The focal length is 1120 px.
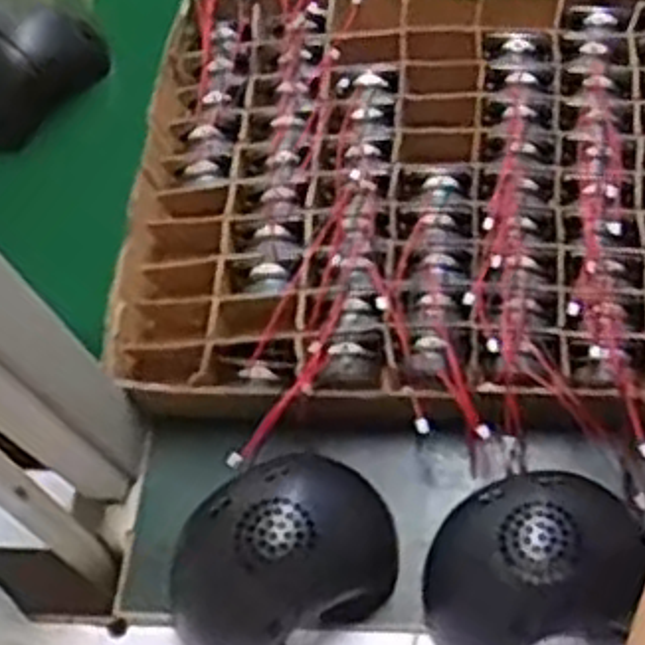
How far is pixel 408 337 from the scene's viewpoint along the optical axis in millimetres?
694

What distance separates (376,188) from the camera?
74.3cm

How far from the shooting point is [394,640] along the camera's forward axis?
667 mm

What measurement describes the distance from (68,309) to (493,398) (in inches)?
15.98

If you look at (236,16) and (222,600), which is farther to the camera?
(236,16)

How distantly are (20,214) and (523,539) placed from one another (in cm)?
49.6

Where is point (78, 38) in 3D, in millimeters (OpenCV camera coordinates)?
(-185, -217, 859)

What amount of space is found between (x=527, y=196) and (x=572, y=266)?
0.060 m

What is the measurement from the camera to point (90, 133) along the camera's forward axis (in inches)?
35.19

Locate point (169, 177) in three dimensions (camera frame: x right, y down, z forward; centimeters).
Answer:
(-10.4, -10.1, 78.1)

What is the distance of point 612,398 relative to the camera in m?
0.658

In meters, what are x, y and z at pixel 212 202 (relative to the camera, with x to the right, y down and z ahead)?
(-0.073, -0.081, 0.761)

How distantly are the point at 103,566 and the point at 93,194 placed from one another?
307mm

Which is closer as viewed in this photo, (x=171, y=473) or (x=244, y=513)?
(x=244, y=513)

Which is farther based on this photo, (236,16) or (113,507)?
(236,16)

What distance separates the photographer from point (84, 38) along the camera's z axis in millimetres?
861

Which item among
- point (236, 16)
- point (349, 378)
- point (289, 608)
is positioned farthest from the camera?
point (236, 16)

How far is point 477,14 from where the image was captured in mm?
780

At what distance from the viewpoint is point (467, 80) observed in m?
0.767

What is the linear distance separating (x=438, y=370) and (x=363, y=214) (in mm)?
119

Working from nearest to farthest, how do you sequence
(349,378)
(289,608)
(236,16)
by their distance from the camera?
(289,608)
(349,378)
(236,16)

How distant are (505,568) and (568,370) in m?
0.133

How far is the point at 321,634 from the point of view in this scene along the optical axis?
2.213 ft
